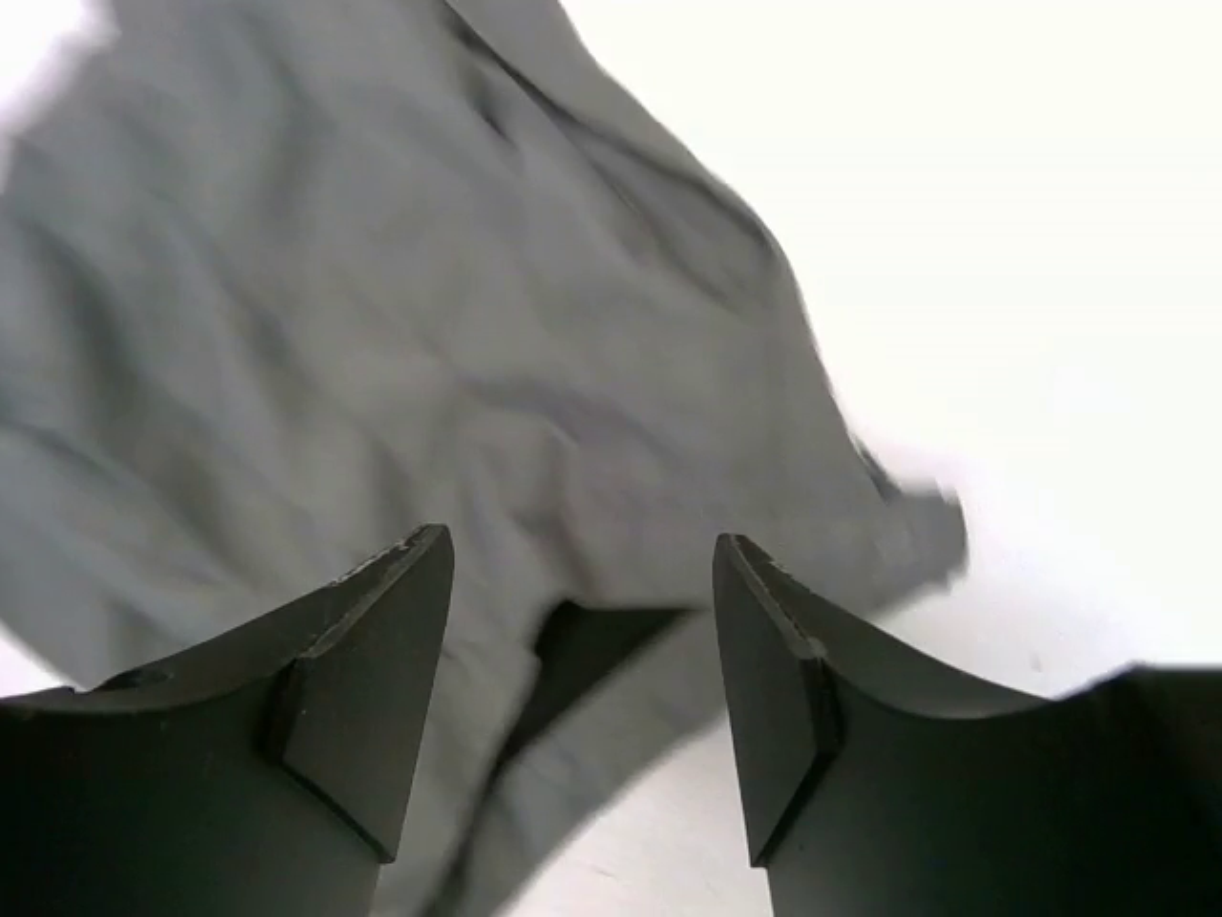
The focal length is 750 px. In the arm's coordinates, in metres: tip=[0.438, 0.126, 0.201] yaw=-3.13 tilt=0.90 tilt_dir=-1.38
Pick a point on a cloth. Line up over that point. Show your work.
Cloth: at (363, 272)
Where the gripper would land: (686, 506)
Offset right in the picture ≈ -0.153 m
Offset up in the picture ≈ 0.106 m
Picture right, in the arm's axes = (cos(yaw), sin(yaw)) = (cos(-3.13), sin(-3.13)) = (-1.000, -0.012)
Picture up, in the arm's axes = (-sin(yaw), cos(yaw)) = (0.012, -1.000)
Move = offset right × picture right + offset up × picture up = -0.153 × (-1.000, -0.012) + 0.106 × (0.012, -1.000) = (0.154, -0.104) m
Target = tip + move = (0.438, 0.126) + (0.154, -0.104) = (0.592, 0.022) m
Distance to move = √(0.154² + (-0.104)²) = 0.186 m
Lined up to begin with (within 0.02 m)? 0.186 ≥ 0.02, so no
